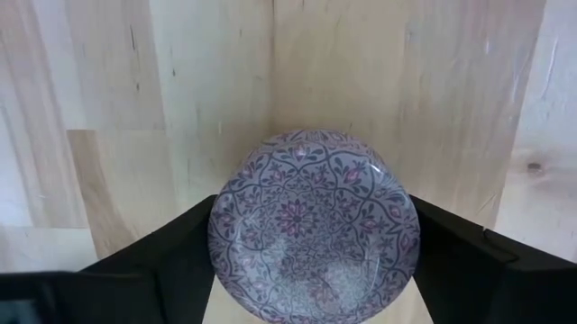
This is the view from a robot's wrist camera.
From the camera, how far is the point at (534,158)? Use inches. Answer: 4.4 inches.
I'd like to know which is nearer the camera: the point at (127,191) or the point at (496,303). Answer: The point at (496,303).
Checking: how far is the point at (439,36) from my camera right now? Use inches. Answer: 4.0 inches.
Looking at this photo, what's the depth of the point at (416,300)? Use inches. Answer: 5.4 inches.
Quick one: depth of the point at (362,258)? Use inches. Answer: 3.3 inches.
